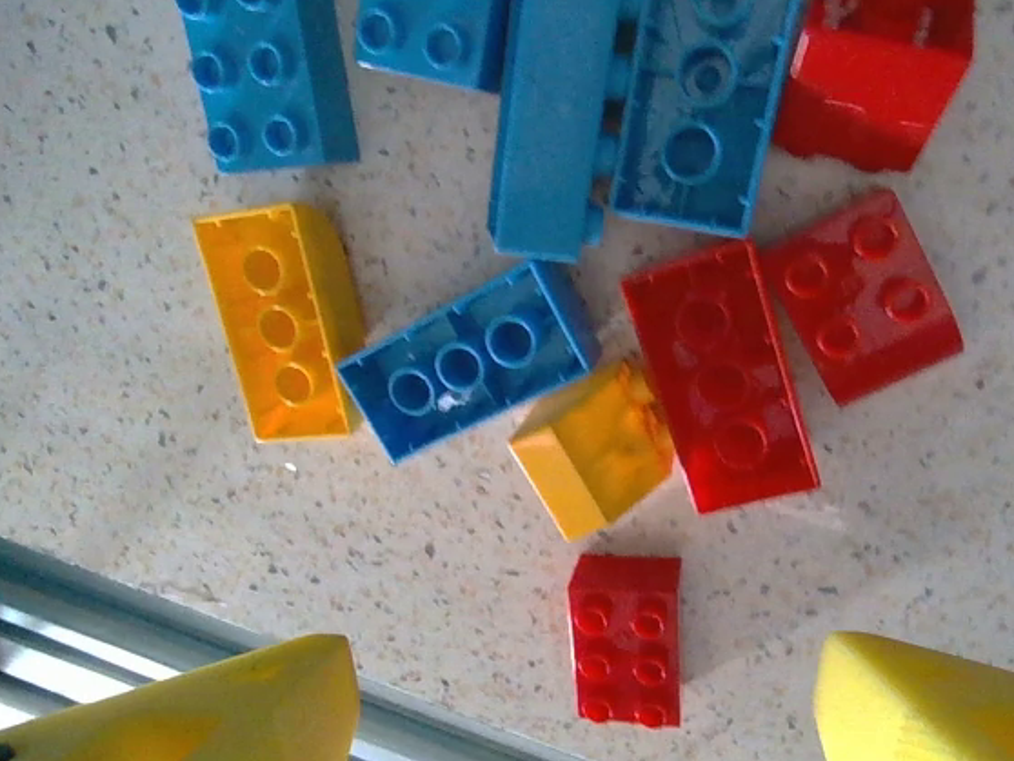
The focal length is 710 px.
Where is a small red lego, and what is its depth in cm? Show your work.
Pixel: (626, 598)
Opposite edges: (623, 719), (625, 556)
Size in pixels = √((625 − 623)² + (719 − 556)²) = 163 px
Real size ≈ 4.9 cm
Distance from the camera = focal length × real size / size in pixels = 710 × 4.9 / 163 = 21.3 cm
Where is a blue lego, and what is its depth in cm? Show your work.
Pixel: (257, 17)
Opposite edges: (190, 73), (341, 48)
Size in pixels = √((341 − 190)² + (73 − 48)²) = 153 px
Real size ≈ 3.7 cm
Distance from the camera = focal length × real size / size in pixels = 710 × 3.7 / 153 = 17.2 cm
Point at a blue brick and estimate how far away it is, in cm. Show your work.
Pixel: (511, 342)
Opposite edges: (363, 414), (583, 305)
Size in pixels = √((583 − 363)² + (414 − 305)²) = 246 px
Real size ≈ 6.7 cm
Distance from the camera = focal length × real size / size in pixels = 710 × 6.7 / 246 = 19.3 cm
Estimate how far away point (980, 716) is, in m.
0.07
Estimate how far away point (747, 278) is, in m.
0.16
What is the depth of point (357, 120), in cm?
19.1
